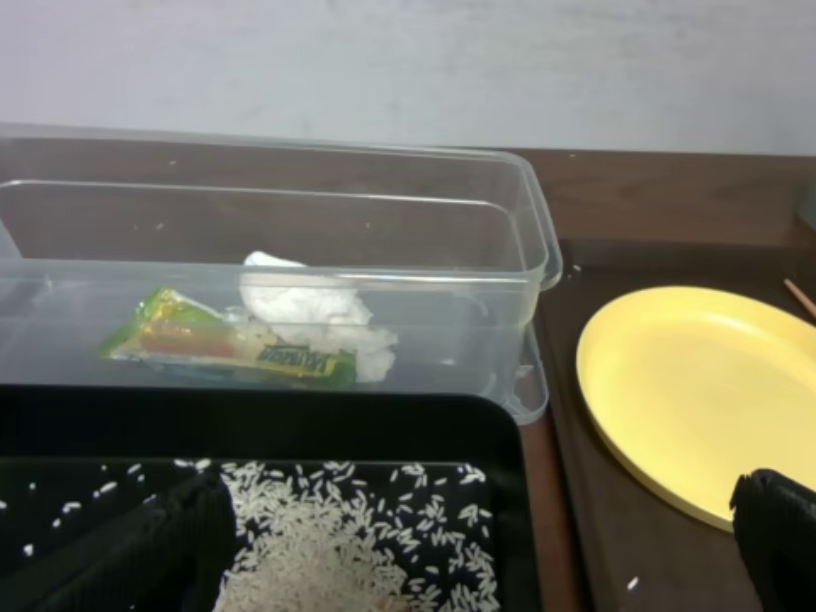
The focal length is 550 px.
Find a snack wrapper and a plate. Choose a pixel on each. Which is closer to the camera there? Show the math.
Snack wrapper: pixel (181, 337), depth ≈ 25.0 cm
Plate: pixel (728, 393), depth ≈ 32.9 cm
Compare the depths: 25.0 < 32.9
Closer to the camera: snack wrapper
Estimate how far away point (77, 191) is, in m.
0.318
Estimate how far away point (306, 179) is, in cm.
32.9
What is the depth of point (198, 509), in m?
0.086
